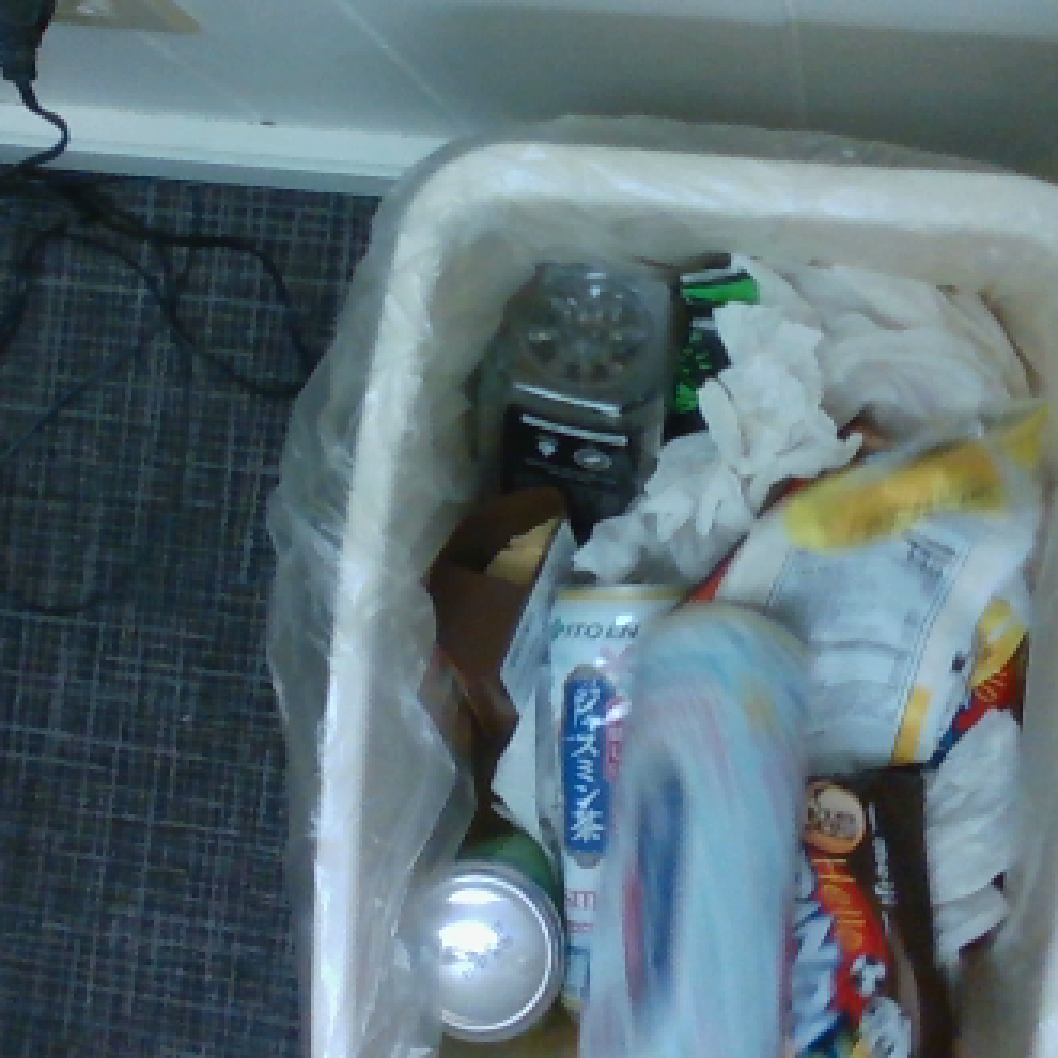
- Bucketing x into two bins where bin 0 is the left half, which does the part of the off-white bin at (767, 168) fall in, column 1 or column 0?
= column 1
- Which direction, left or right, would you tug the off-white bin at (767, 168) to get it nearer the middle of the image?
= left
